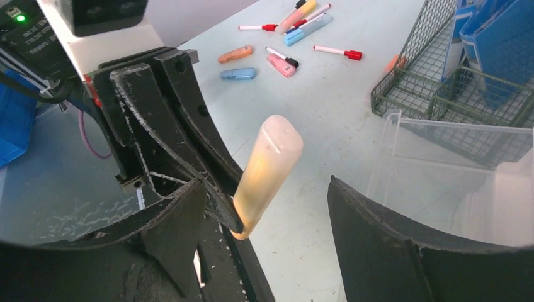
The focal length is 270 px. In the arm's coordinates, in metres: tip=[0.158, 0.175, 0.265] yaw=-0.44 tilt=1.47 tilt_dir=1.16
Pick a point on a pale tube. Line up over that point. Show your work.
Pale tube: at (277, 151)
Spot straight below the gripper: (266, 181)
Error right in the image: about 0.016 m
Error up in the image: about -0.003 m
Image right, in the arm's axes = (cos(yaw), sin(yaw)) = (cos(-0.44), sin(-0.44)) = (0.905, -0.426)
Image up, in the arm's axes = (-sin(yaw), cos(yaw)) = (0.426, 0.905)
Move = error right * image right + error up * image up = 0.016 * (0.905, -0.426) + (-0.003) * (0.426, 0.905) = (0.013, -0.010) m
Goal = tip + move = (0.158, 0.175) + (0.013, -0.010) = (0.171, 0.165) m
Distance to move = sqrt(0.013^2 + (-0.010)^2) = 0.016 m
Lined up to begin with (within 0.02 m)? 0.016 < 0.02, so yes
